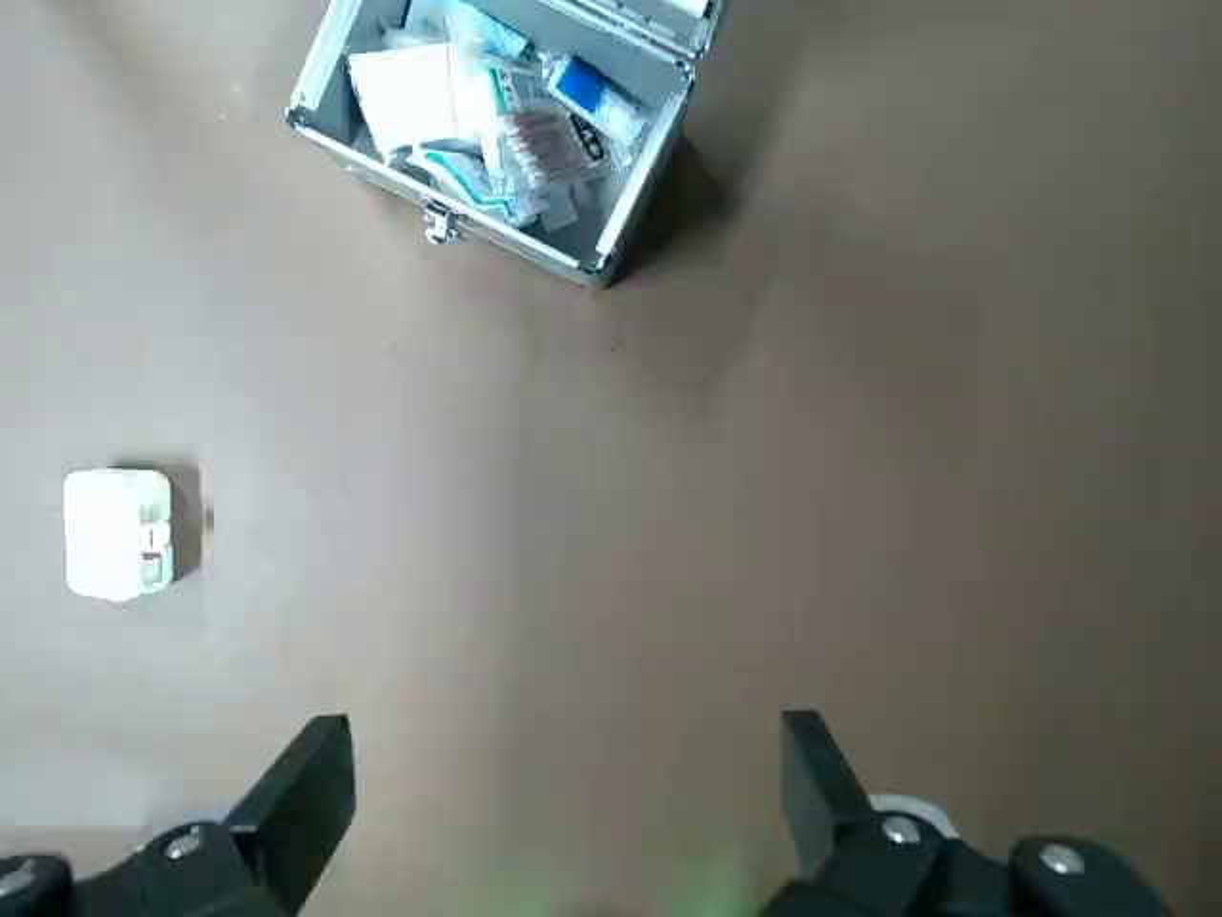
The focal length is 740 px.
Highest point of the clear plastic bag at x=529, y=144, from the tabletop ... 0.068 meters
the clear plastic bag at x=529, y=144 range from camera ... 0.569 meters
